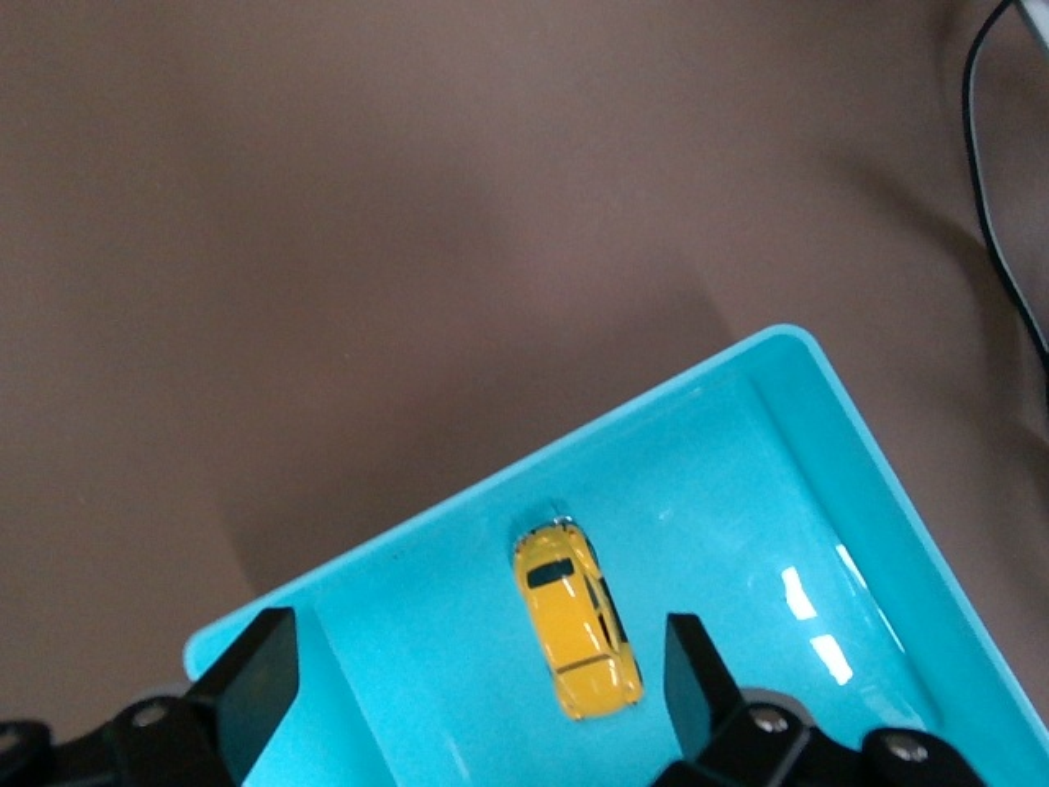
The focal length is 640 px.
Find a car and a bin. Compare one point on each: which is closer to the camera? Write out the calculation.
Car: at (579, 622), depth ~ 33.1 cm
Bin: at (885, 491), depth ~ 24.4 cm
Comparison: 24.4 < 33.1
Answer: bin
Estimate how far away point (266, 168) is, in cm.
40.5
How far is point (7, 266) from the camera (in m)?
0.437
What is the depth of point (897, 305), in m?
0.340
